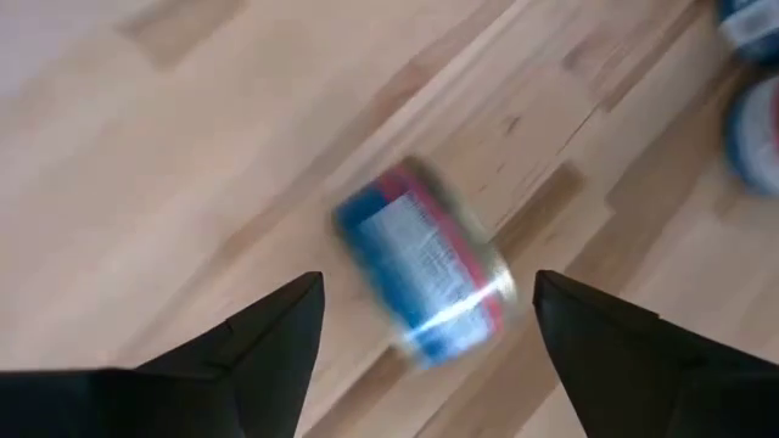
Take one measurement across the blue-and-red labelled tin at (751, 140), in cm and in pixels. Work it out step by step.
Actual span ≈ 6.2 cm
Opposite edges: (751, 88), (751, 189)
Span in the image = 189 - 88 = 101 px
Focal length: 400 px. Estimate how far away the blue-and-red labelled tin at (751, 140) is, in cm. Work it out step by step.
Distance = focal length × actual span / span in the image = 400 × 6.2 / 101 = 24.6 cm
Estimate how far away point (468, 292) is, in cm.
15.6
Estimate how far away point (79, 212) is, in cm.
19.0
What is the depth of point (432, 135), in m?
0.220
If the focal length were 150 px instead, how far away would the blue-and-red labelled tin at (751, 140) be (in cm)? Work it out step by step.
Distance = focal length × actual span / span in the image = 150 × 6.2 / 101 = 9.2 cm
